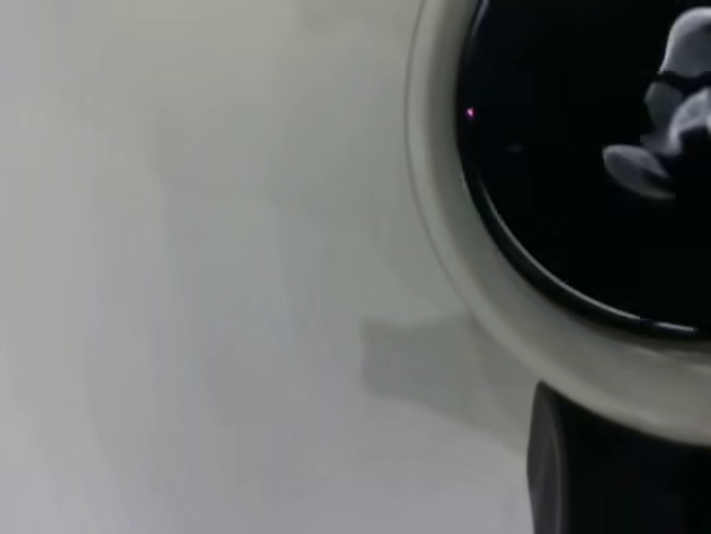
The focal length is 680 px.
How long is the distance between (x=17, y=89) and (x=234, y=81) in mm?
76

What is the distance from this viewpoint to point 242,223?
0.21 m

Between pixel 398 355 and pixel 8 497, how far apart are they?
0.18 meters

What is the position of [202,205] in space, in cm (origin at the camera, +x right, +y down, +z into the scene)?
(-5.1, -2.2, 21.7)

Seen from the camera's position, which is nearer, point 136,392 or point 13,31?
point 13,31

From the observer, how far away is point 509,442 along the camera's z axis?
20.4 centimetres

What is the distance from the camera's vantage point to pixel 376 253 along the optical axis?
20.4 cm

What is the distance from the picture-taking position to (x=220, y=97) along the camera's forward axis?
207 mm

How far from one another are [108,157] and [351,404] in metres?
0.11

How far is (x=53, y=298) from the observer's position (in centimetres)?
24.3

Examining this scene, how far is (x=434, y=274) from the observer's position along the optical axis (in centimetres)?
20.0

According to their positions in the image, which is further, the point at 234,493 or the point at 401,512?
the point at 234,493

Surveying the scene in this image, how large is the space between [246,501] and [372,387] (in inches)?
2.65

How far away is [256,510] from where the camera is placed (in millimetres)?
237

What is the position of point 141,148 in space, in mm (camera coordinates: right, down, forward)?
(-71, -40, 219)

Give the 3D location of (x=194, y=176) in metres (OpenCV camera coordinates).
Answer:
(-0.053, -0.031, 0.216)

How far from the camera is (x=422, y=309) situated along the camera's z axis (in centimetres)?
20.3

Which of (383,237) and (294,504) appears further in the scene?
(294,504)

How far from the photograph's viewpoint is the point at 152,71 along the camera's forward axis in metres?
0.21

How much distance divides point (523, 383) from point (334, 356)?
0.06 metres

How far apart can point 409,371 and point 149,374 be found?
0.10 metres
